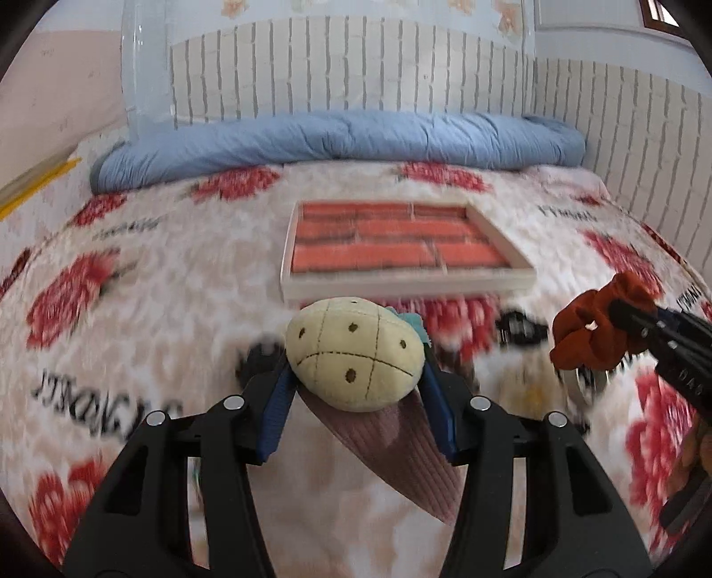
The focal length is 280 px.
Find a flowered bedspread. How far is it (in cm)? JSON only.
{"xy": [132, 314], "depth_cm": 26.5}
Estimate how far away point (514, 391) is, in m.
0.21
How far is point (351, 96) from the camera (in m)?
1.02
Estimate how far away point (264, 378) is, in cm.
8.9
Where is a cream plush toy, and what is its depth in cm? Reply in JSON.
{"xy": [352, 352], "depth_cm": 9.4}
